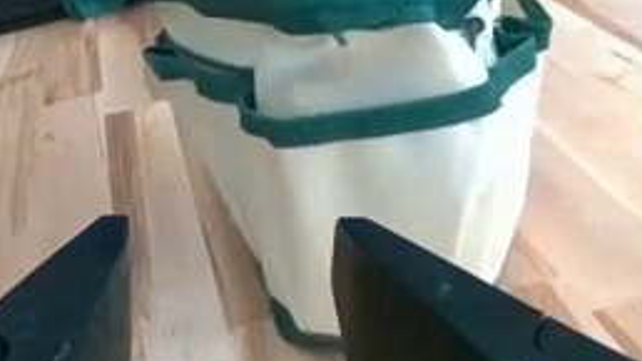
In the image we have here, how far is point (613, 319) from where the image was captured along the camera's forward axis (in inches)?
12.68

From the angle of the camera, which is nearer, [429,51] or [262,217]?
[429,51]

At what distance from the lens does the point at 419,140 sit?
0.838 feet

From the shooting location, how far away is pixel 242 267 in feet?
1.212

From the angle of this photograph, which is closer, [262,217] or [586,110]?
[262,217]

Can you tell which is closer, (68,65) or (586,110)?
(586,110)

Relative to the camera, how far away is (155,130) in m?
0.488

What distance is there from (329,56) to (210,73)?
0.134 ft

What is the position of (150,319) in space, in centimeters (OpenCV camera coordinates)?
(-7.4, 6.0, 34.5)

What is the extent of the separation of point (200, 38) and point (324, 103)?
0.046m

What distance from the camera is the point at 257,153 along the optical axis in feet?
0.881

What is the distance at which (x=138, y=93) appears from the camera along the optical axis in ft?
1.758

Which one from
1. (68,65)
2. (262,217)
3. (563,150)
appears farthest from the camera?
(68,65)

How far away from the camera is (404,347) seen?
0.286 ft

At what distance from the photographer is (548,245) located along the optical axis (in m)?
0.360

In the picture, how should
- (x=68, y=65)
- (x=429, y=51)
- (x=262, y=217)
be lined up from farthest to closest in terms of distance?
1. (x=68, y=65)
2. (x=262, y=217)
3. (x=429, y=51)

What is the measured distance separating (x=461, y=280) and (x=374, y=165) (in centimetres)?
17.1

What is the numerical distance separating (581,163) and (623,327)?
0.108 meters

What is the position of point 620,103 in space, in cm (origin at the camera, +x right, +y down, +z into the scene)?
(15.0, -4.1, 44.7)

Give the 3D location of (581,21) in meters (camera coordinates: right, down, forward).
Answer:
(0.159, -0.101, 0.536)

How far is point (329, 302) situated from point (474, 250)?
0.177 feet

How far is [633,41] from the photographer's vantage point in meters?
0.505
